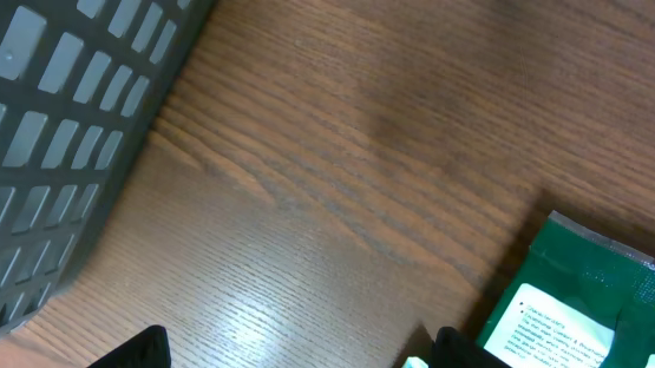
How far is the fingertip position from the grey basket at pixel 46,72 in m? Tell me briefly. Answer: Looks like 0.15m.
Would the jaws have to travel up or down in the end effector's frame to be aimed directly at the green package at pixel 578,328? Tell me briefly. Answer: Go down.
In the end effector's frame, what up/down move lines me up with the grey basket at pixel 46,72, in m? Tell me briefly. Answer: It's 0.06m up.
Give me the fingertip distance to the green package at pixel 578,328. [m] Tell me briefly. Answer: approx 0.19m
